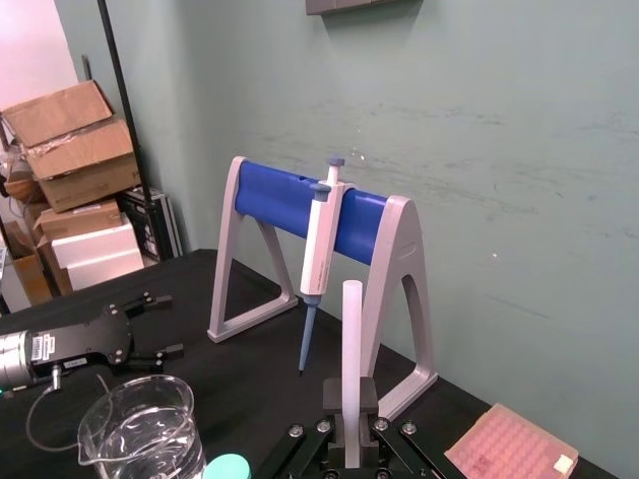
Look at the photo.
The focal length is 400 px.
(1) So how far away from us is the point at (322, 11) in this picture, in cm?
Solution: It's about 77.0 centimeters away.
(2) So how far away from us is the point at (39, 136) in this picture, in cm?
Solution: It's about 152.1 centimeters away.
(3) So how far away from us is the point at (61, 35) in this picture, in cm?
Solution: It's about 212.8 centimeters away.
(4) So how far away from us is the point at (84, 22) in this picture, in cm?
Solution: It's about 187.5 centimeters away.
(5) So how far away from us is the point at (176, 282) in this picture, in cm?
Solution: It's about 79.0 centimeters away.
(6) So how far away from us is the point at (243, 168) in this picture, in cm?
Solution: It's about 54.4 centimeters away.
